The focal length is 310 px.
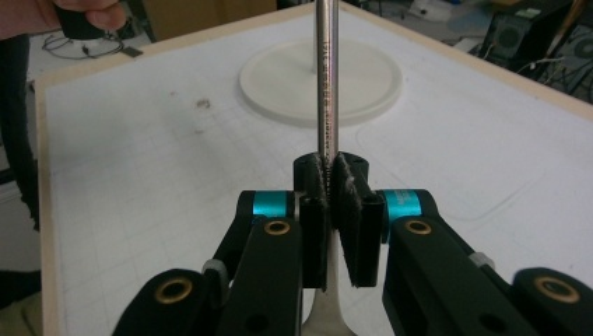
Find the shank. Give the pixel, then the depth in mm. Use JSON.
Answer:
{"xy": [326, 84], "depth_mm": 100}

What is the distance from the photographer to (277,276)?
0.179 feet

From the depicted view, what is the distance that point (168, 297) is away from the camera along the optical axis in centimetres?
5.3

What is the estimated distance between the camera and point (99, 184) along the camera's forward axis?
28.7 centimetres

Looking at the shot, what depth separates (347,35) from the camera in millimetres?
504

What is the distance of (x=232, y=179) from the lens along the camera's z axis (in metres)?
0.284

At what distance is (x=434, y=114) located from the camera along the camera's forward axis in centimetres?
34.4

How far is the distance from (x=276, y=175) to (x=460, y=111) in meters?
0.228

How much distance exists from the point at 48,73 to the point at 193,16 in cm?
149.1

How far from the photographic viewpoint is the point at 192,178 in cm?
28.7

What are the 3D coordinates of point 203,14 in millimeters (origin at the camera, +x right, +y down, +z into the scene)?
(-539, -888, 1759)

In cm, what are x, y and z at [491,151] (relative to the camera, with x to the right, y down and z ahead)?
(19.2, -1.5, 29.7)

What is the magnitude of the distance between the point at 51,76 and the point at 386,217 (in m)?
0.552

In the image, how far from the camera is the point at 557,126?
1.051 ft

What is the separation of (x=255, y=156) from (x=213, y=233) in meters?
0.092

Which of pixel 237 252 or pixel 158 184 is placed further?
pixel 158 184

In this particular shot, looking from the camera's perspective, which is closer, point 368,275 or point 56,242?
point 368,275

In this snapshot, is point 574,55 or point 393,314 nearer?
point 393,314
